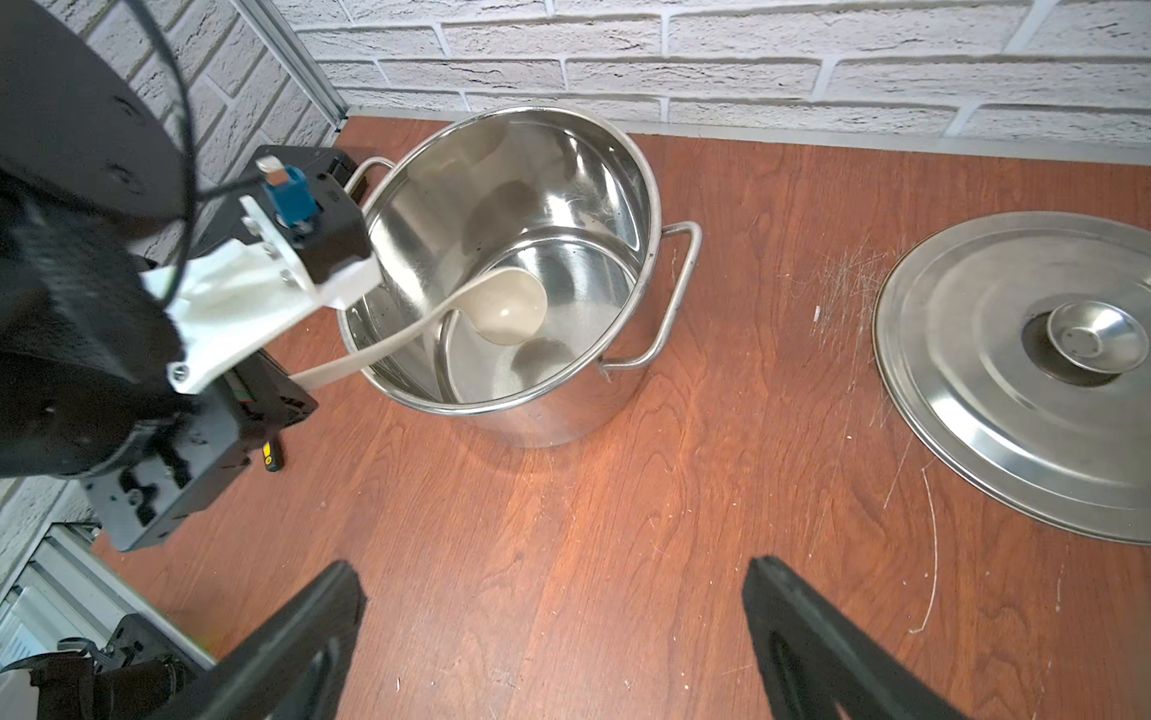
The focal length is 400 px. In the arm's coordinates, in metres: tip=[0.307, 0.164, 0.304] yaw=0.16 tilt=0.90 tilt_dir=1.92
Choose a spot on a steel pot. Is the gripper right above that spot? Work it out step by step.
Steel pot: pixel (525, 188)
Spot straight below the gripper: (633, 556)
Gap right in the picture ≈ -0.087 m
Gap up in the picture ≈ 0.333 m
Picture right, in the arm's axes = (cos(yaw), sin(yaw)) = (cos(0.16), sin(0.16)) = (0.987, 0.159)
Picture up, in the arm's axes = (-sin(yaw), cos(yaw)) = (-0.159, 0.987)
Move = gap right · picture right + gap up · picture up = -0.087 · (0.987, 0.159) + 0.333 · (-0.159, 0.987) = (-0.139, 0.315) m
New position = tip + move = (0.307, 0.164) + (-0.139, 0.315) = (0.168, 0.479) m
Distance to move = √((-0.139)² + 0.315²) = 0.344 m
Lined up (within 0.02 m)? 0.344 ≥ 0.02, so no
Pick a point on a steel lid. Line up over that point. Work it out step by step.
Steel lid: pixel (1005, 393)
Spot straight below the gripper: (633, 556)
Gap right in the picture ≈ 0.302 m
Gap up in the picture ≈ 0.113 m
Picture right, in the arm's axes = (cos(yaw), sin(yaw)) = (cos(0.16), sin(0.16)) = (0.987, 0.159)
Picture up, in the arm's axes = (-sin(yaw), cos(yaw)) = (-0.159, 0.987)
Move = gap right · picture right + gap up · picture up = 0.302 · (0.987, 0.159) + 0.113 · (-0.159, 0.987) = (0.280, 0.160) m
New position = tip + move = (0.307, 0.164) + (0.280, 0.160) = (0.587, 0.324) m
Distance to move = √(0.280² + 0.160²) = 0.322 m
Already lined up (within 0.02 m)? 0.322 ≥ 0.02, so no
